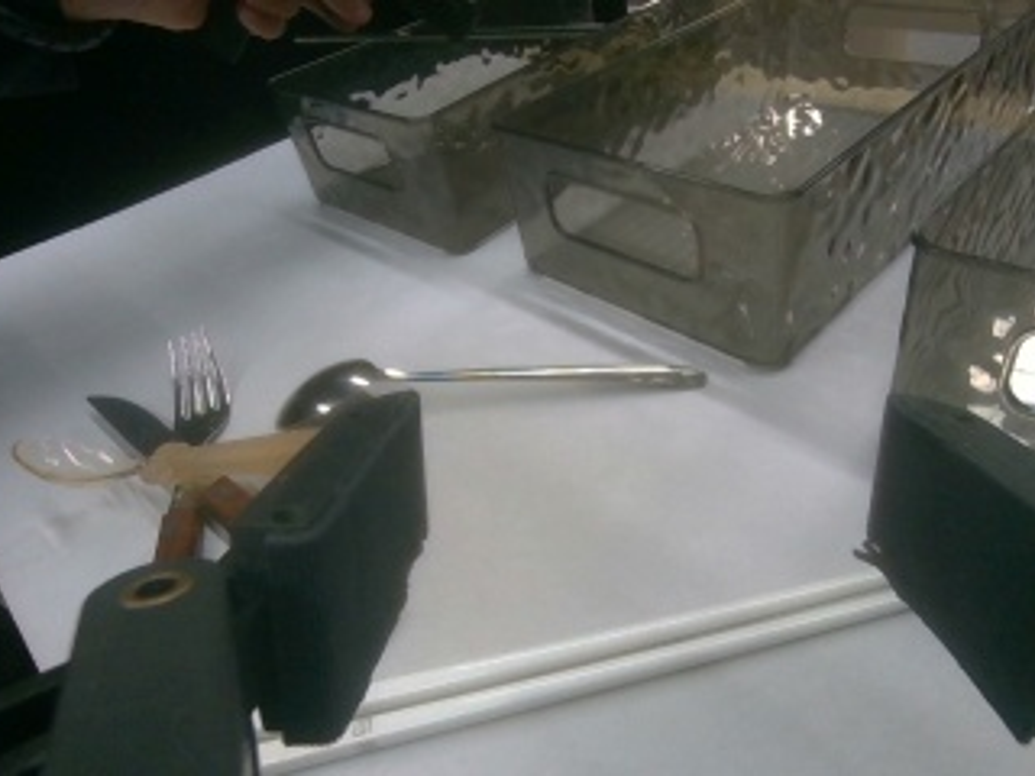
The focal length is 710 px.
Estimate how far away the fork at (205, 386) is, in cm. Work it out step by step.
Actual size ~ 2.5 cm
Endpoints: (175, 389), (227, 385)
Size in the image = sqrt((227 - 175)**2 + (389 - 385)**2) = 52 px
Depth = focal length * actual size / size in the image = 710 * 2.5 / 52 = 34.1 cm
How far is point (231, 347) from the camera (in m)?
0.35
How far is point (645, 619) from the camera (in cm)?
20.9
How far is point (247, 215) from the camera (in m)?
0.46
